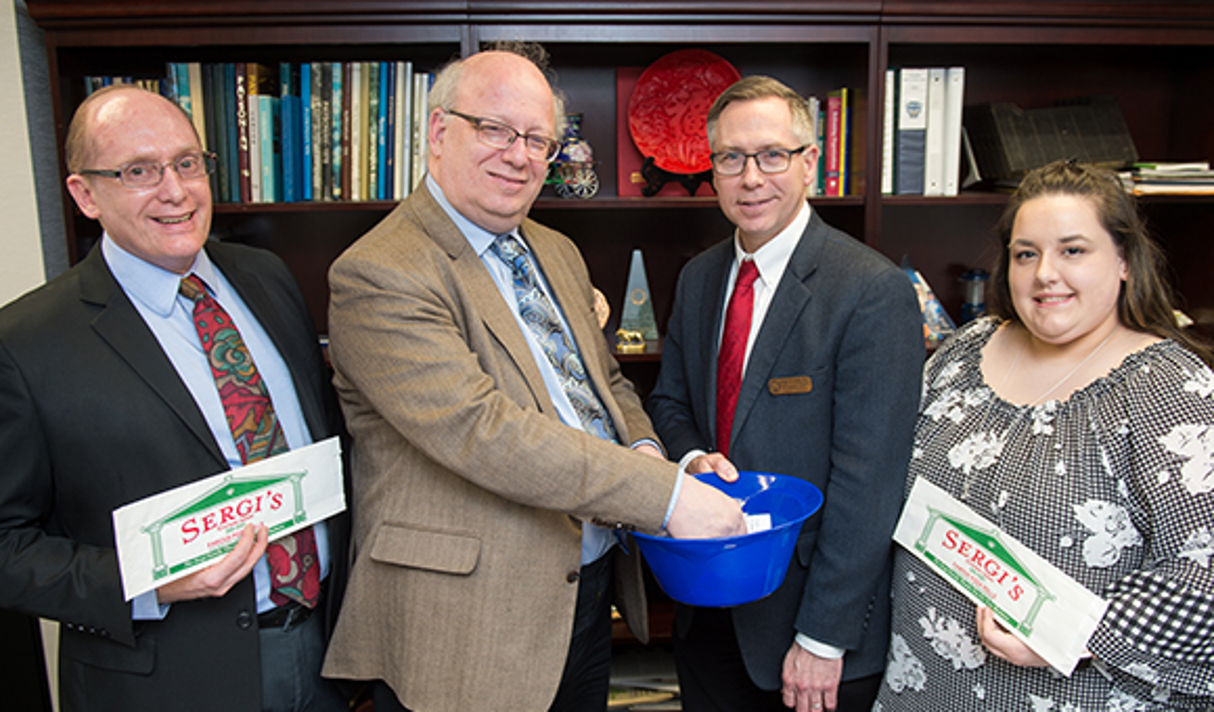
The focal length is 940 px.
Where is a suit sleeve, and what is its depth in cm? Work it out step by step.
Pixel: (867, 457)
Opposite edges: (838, 646), (896, 273)
Size in the image = sqrt((896 - 838)^2 + (646 - 273)^2) = 377 px
Actual size ≈ 55.3 cm
Depth = focal length * actual size / size in the image = 940 * 55.3 / 377 = 137.9 cm
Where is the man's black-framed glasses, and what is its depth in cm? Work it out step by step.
Pixel: (158, 170)
Opposite edges: (82, 174), (214, 164)
Size in the image = sqrt((214 - 82)^2 + (174 - 164)^2) = 132 px
Actual size ≈ 18.8 cm
Depth = focal length * actual size / size in the image = 940 * 18.8 / 132 = 133.9 cm
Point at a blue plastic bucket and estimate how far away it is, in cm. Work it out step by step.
Pixel: (735, 553)
Opposite edges: (666, 591), (817, 488)
Size in the image = sqrt((817 - 666)^2 + (591 - 488)^2) = 183 px
Actual size ≈ 24.6 cm
Depth = focal length * actual size / size in the image = 940 * 24.6 / 183 = 126.4 cm
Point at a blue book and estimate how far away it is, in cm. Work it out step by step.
Pixel: (306, 126)
Opposite edges: (304, 63), (308, 199)
Size in the image = sqrt((308 - 304)^2 + (199 - 63)^2) = 136 px
Actual size ≈ 29.6 cm
Depth = focal length * actual size / size in the image = 940 * 29.6 / 136 = 204.6 cm
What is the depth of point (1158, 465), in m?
1.188
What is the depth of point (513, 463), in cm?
122.9
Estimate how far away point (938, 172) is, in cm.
215.0
